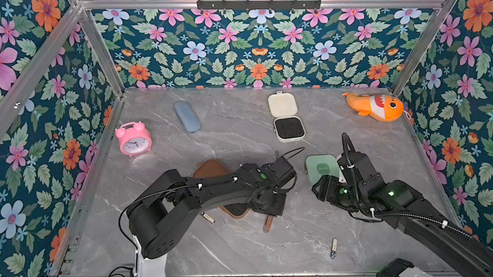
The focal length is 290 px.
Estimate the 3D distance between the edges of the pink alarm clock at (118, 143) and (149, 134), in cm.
10.2
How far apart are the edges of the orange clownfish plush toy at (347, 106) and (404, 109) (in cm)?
19.6
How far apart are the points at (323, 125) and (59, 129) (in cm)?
89.9
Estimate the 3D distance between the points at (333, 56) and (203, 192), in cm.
84.3
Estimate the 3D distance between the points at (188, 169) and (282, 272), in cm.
42.7
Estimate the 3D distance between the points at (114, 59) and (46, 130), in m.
0.415
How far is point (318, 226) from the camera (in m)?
0.874
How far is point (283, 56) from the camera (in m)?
1.146
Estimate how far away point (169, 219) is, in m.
0.475
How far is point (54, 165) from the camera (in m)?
0.874
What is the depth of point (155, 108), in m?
1.168
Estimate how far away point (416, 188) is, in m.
0.961
